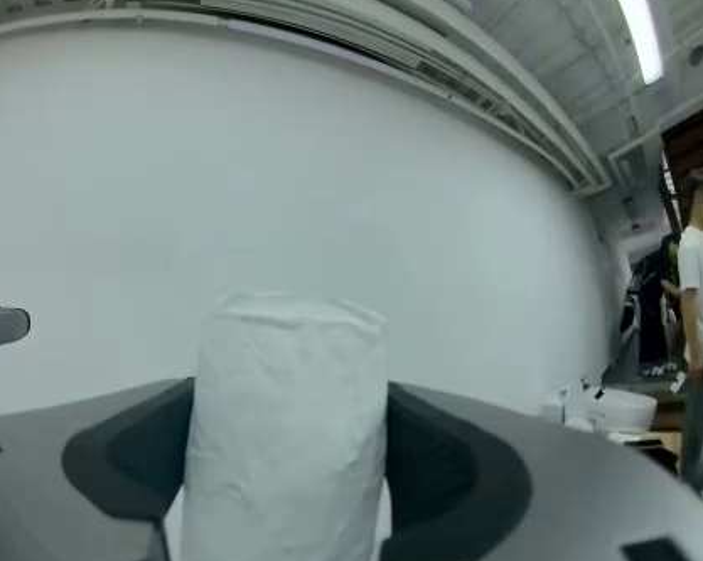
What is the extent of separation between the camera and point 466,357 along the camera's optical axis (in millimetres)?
1099

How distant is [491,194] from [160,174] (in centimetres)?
170.9

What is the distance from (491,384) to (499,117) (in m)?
1.81

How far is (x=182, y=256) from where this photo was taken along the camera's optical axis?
23.49 inches

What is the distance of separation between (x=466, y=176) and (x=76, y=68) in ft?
6.52

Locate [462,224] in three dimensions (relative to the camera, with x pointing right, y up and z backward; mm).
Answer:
(558, 264, -1249)

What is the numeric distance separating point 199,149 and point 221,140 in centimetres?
8.5

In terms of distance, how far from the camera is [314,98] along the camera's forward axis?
0.95 meters

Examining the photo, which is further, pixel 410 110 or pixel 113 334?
pixel 410 110

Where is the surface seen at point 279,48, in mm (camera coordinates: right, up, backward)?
(-288, 1139, -918)

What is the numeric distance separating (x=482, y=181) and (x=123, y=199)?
1.78m

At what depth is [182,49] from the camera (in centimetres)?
67.2

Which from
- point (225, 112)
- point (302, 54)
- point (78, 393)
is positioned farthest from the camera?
point (302, 54)

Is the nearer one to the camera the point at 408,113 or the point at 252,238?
the point at 252,238

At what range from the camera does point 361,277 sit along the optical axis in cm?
88.3

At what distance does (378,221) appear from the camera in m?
0.97

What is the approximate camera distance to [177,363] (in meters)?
0.55

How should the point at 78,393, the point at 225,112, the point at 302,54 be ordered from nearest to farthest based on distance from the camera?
the point at 78,393, the point at 225,112, the point at 302,54

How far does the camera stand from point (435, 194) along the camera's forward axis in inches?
46.77

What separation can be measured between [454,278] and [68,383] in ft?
4.66

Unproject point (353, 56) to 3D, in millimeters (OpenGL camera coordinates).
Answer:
(71, 1100, -1011)

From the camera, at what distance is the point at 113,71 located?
0.51 metres

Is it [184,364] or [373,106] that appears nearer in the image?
[184,364]
